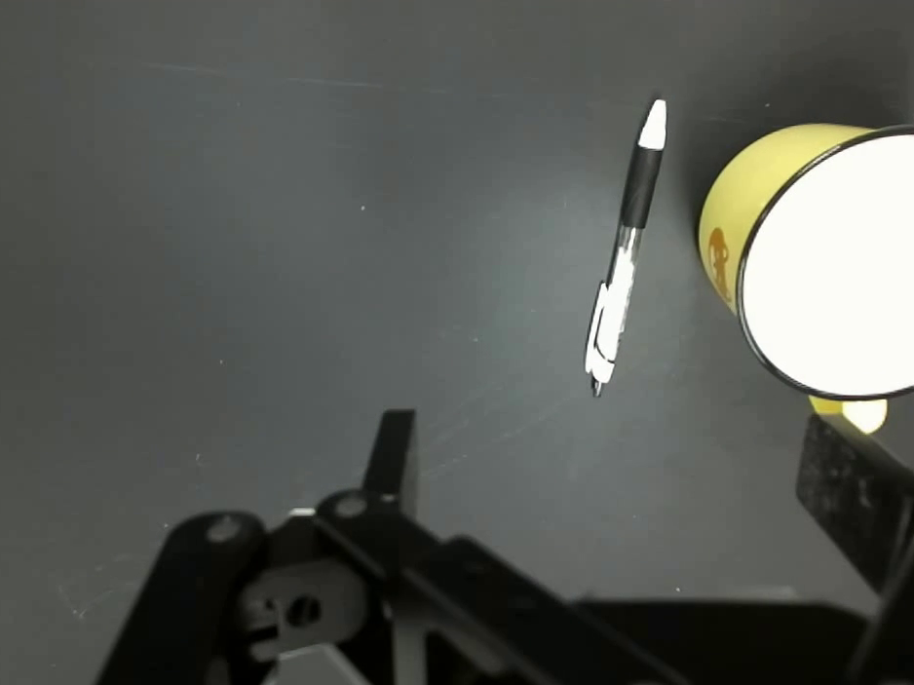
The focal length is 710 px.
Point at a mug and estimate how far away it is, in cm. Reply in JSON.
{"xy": [863, 230], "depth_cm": 23.6}
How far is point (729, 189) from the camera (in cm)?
28.6
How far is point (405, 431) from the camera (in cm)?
14.3
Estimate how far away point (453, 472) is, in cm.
38.2
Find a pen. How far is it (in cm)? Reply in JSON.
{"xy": [643, 171], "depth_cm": 31.0}
